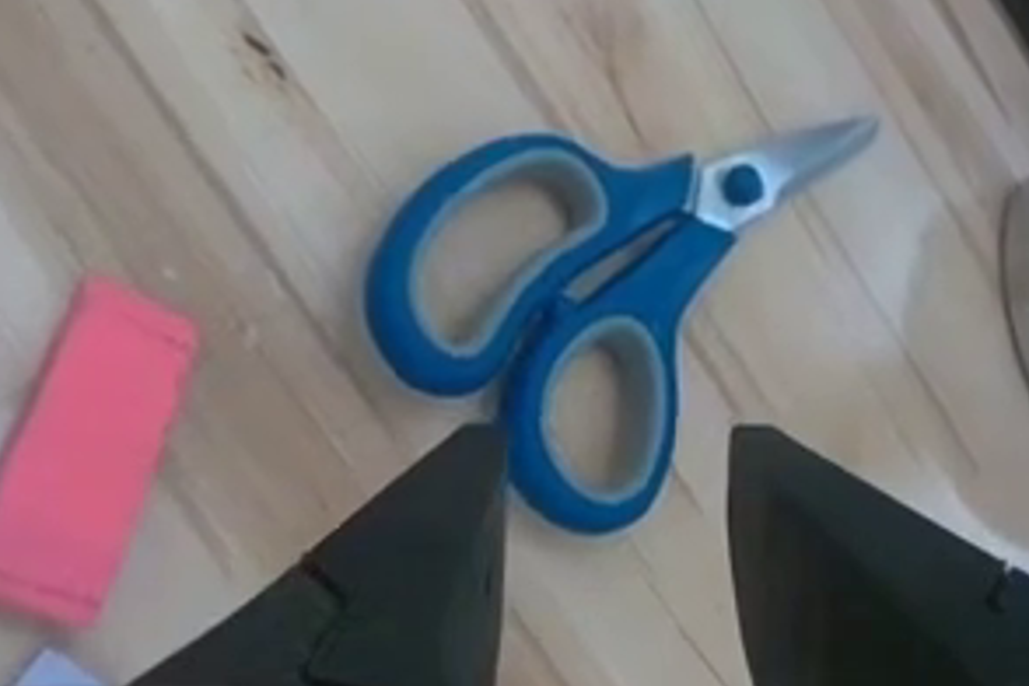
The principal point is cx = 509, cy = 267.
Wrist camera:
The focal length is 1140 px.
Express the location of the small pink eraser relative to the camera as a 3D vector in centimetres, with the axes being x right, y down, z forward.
[-6.3, 3.6, 15.5]
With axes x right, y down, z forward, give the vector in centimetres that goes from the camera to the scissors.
[3.6, -1.4, 25.2]
